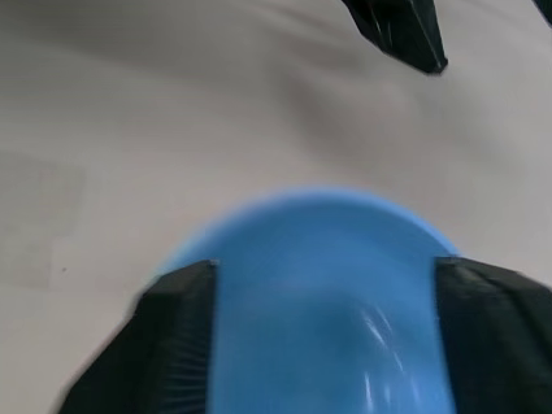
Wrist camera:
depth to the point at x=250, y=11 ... 10 in
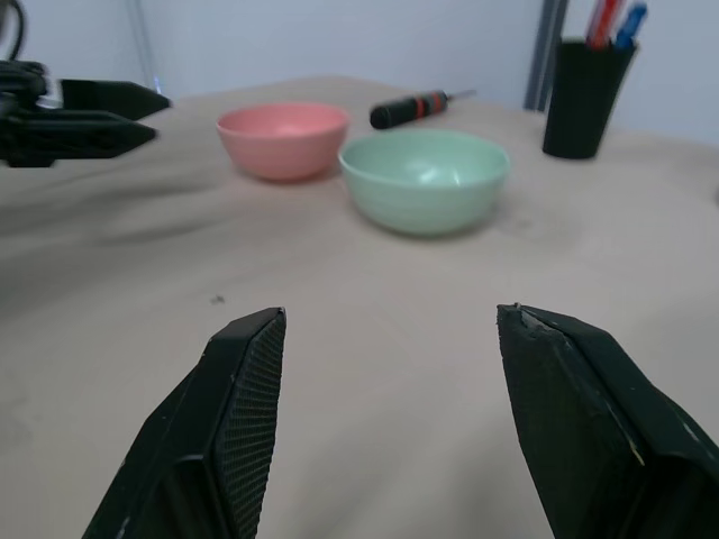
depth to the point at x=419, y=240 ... 13 in
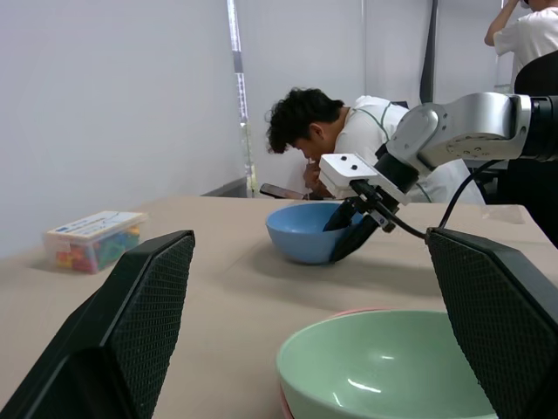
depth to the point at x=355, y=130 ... 38 in
